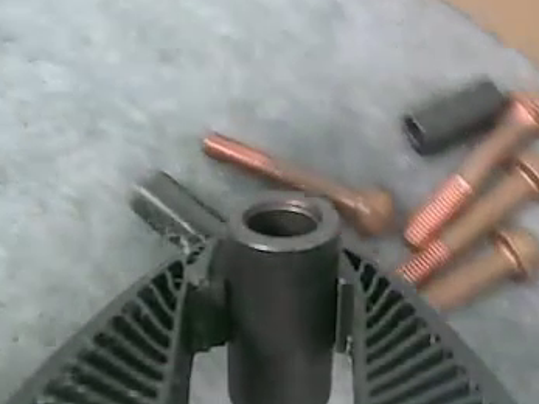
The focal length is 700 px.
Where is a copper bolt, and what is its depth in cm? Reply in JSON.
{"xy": [368, 208], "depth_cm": 23.5}
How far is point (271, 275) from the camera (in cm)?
11.6
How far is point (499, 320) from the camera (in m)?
0.232
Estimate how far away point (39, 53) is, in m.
0.286
